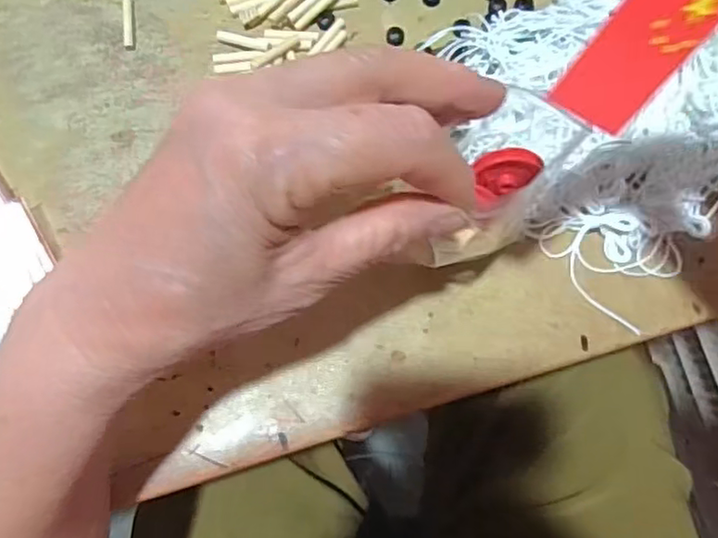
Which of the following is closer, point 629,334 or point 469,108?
point 469,108

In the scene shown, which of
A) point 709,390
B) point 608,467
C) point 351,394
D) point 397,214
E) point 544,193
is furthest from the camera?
point 709,390

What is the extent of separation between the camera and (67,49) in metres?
0.322

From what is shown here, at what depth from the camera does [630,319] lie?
1.033 feet

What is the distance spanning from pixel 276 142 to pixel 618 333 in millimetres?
225

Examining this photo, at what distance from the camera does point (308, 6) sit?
334 millimetres

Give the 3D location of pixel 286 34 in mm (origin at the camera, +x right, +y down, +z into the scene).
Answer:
(-40, -127, 330)

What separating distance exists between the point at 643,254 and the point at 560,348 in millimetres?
65

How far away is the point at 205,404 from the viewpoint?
0.287 m

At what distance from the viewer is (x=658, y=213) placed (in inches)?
12.66

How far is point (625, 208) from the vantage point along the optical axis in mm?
318

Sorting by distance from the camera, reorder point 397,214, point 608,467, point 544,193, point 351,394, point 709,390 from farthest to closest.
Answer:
point 709,390 > point 608,467 > point 544,193 > point 351,394 > point 397,214

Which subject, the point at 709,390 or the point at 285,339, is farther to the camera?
the point at 709,390

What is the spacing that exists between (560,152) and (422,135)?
0.562ft

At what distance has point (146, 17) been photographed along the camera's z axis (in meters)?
0.330

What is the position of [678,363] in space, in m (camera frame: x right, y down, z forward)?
(0.347, 0.104, 0.700)

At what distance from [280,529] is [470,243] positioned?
0.245 meters

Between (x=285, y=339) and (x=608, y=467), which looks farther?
(x=608, y=467)

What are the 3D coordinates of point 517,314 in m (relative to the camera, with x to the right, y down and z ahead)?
(0.078, 0.023, 0.310)

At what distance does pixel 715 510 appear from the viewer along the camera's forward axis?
0.698m

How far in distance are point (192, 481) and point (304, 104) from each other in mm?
190

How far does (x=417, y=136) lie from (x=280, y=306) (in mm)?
63

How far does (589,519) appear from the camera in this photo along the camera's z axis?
1.368 ft
